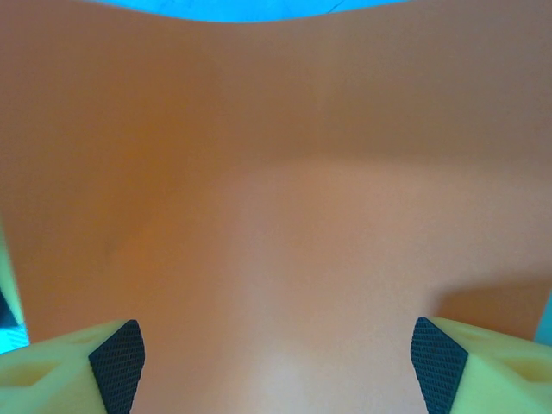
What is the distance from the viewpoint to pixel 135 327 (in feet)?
0.297

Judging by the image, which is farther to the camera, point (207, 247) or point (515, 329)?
point (207, 247)

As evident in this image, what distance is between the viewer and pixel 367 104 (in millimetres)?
94

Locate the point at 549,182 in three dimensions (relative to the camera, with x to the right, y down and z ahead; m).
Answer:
(0.054, -0.005, 0.066)

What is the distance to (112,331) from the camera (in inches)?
3.16

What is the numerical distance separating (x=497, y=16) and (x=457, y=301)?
6.6 centimetres

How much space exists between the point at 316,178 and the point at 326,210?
0.011 metres

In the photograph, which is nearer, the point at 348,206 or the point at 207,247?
the point at 348,206

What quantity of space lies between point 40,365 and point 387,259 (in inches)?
3.60

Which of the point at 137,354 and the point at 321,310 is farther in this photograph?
the point at 321,310

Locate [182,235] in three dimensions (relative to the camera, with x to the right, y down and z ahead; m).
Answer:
(-0.040, 0.012, 0.151)

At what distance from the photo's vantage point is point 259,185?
0.428 feet

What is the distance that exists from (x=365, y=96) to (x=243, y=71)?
51 mm

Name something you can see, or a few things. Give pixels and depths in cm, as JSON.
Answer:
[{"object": "curved orange sheet", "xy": [276, 172], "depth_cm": 12.5}]

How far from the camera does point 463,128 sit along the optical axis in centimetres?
7.6

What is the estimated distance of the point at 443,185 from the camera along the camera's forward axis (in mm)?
83

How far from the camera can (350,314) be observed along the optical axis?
12.0 centimetres

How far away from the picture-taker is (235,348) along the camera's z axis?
152 mm
